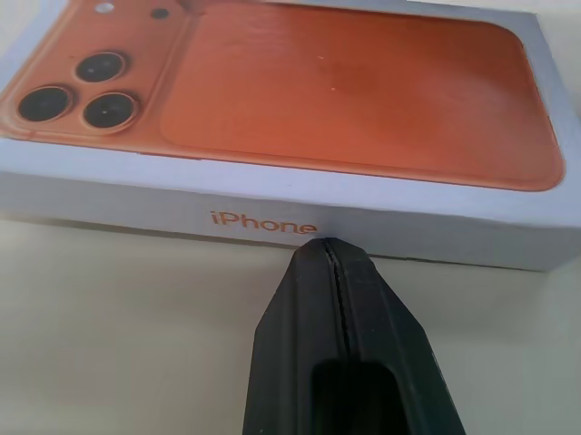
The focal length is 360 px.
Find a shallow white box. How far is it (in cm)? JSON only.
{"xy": [396, 217], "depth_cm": 8.1}
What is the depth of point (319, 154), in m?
0.086
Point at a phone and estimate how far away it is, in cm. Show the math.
Location: (260, 90)
Edges: (29, 60), (544, 110)
Size in the image = sqrt((544 - 29)^2 + (110 - 60)^2) = 517 px
Physical size ≈ 14.5 cm
Depth = focal length * physical size / size in the image = 360 * 14.5 / 517 = 10.1 cm
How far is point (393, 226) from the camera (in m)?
0.084
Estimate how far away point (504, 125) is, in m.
0.094
